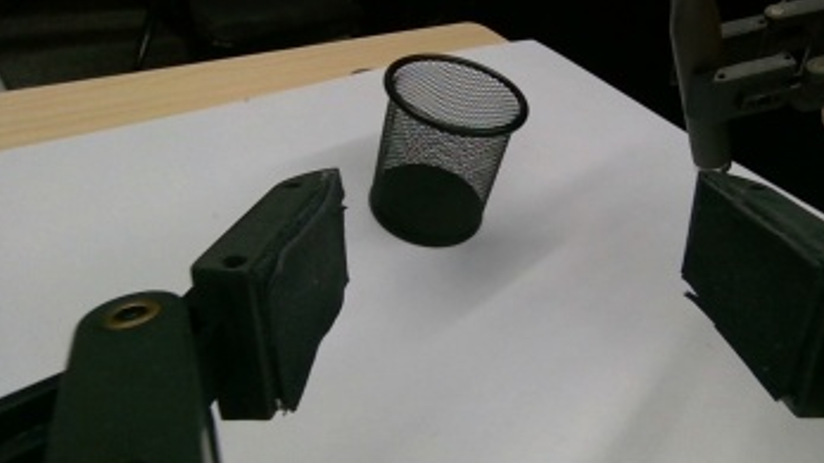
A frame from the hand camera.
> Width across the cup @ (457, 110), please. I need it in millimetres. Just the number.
74
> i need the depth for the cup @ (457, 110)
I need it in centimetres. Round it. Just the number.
36
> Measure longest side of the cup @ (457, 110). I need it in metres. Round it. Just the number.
0.13
